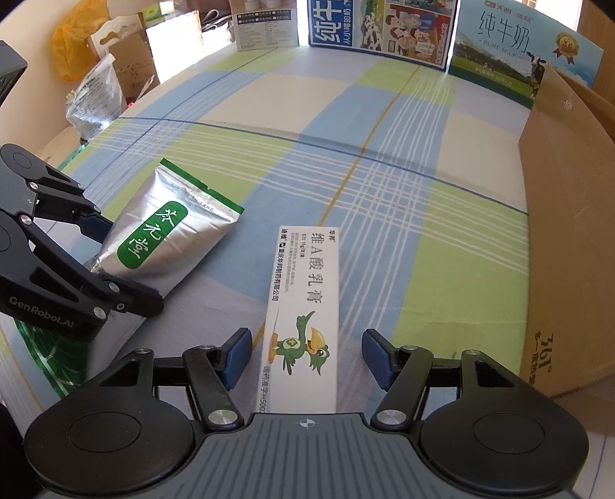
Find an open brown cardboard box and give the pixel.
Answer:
(565, 230)

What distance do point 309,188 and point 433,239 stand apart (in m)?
0.11

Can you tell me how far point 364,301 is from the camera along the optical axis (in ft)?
0.60

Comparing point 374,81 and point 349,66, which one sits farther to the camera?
point 349,66

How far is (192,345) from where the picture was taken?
6.64 inches

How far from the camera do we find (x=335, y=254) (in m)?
0.17

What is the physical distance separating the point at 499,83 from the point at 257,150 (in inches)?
18.03

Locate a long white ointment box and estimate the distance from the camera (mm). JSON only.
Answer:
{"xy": [308, 276], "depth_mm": 163}

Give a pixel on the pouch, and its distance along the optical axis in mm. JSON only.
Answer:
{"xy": [173, 238], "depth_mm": 174}

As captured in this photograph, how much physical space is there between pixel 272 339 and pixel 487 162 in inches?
11.44

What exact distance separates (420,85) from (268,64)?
26.5 centimetres

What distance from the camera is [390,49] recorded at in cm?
41.3

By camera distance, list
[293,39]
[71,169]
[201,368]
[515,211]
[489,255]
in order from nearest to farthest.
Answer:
1. [201,368]
2. [489,255]
3. [515,211]
4. [71,169]
5. [293,39]

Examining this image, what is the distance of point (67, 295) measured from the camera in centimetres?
9.3

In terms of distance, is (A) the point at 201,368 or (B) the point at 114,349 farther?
(B) the point at 114,349

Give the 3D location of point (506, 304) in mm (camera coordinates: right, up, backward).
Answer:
(147, -29, -173)

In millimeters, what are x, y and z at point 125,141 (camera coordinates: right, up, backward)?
(-252, 173, -316)

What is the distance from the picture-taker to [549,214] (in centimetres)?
16.6

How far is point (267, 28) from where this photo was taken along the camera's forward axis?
43.4 cm

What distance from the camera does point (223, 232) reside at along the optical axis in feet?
0.65
